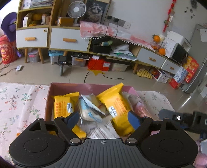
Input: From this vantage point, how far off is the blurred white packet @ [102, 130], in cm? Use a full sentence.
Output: In this image, the depth of the blurred white packet @ [102, 130] is roughly 17.1 cm.
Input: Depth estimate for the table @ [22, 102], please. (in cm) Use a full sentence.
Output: Looking through the camera, the table @ [22, 102] is about 19.5 cm away.
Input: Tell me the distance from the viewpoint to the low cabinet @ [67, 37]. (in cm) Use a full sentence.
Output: The low cabinet @ [67, 37] appears at a camera distance of 71.5 cm.
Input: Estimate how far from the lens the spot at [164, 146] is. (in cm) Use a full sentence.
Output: From where the picture was taken, the spot at [164, 146] is about 4.6 cm away.
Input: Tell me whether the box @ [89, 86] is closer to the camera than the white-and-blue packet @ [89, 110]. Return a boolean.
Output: false
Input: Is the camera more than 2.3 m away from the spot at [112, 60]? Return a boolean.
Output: false
